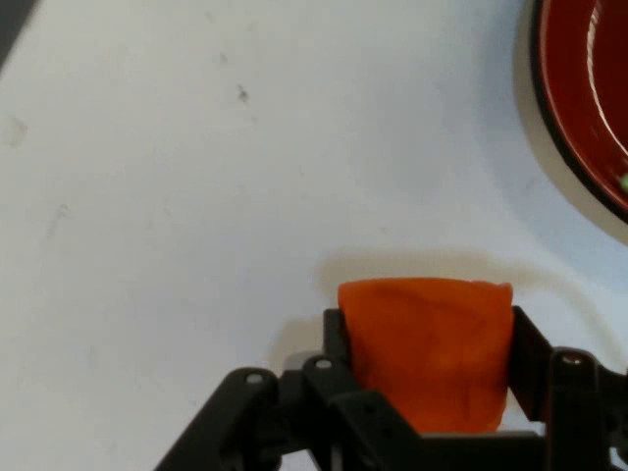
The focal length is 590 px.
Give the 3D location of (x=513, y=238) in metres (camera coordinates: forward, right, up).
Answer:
(0.334, 0.111, -0.002)

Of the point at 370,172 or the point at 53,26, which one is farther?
the point at 53,26

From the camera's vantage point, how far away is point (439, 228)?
1.135 ft

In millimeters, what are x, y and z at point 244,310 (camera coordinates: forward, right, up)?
(375, -44, -48)

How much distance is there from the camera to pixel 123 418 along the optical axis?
39.2 cm

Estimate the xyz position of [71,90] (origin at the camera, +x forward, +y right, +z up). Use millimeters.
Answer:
(428, -174, 103)

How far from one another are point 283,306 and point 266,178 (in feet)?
0.271

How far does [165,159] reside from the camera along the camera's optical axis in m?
0.401

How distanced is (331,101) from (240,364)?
0.174m

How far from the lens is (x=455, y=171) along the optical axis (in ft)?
1.136

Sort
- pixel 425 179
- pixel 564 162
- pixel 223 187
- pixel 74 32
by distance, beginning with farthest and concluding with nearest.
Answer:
pixel 74 32
pixel 223 187
pixel 425 179
pixel 564 162

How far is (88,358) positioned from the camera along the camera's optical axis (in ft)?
1.324

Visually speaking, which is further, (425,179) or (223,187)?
(223,187)

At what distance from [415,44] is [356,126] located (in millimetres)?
60

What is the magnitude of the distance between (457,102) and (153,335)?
24.2cm

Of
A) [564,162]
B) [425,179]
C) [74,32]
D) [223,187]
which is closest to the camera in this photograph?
[564,162]

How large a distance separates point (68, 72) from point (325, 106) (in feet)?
0.642

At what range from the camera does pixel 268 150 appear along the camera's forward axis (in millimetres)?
380

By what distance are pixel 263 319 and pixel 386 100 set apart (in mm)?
155

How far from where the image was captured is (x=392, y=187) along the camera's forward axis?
0.355m

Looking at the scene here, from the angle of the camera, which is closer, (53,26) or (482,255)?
(482,255)

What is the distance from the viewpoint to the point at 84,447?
399 mm

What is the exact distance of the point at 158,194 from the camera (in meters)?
0.400
